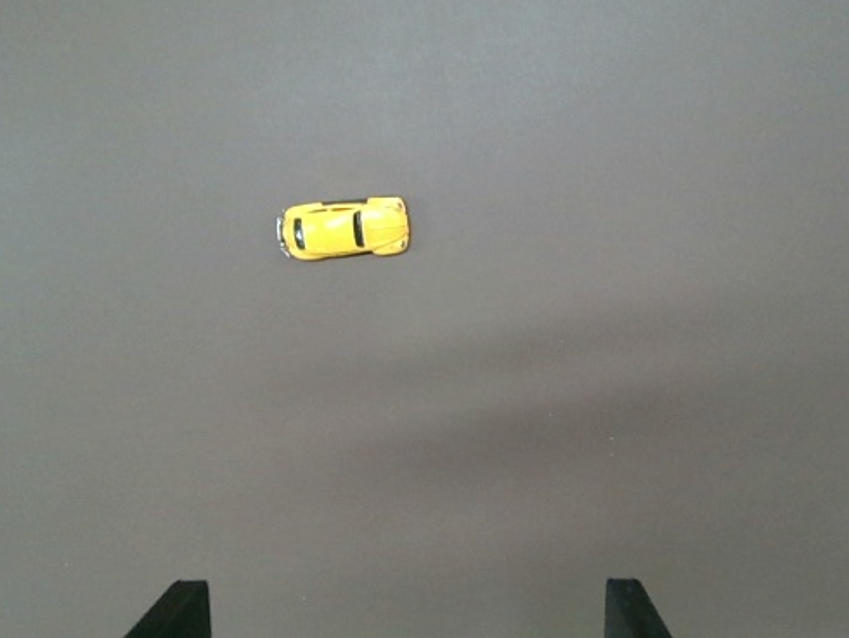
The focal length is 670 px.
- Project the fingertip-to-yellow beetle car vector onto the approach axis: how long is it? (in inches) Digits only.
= 15.3
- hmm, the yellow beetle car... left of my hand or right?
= left
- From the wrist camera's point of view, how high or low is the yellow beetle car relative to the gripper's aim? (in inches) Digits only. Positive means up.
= 4.6
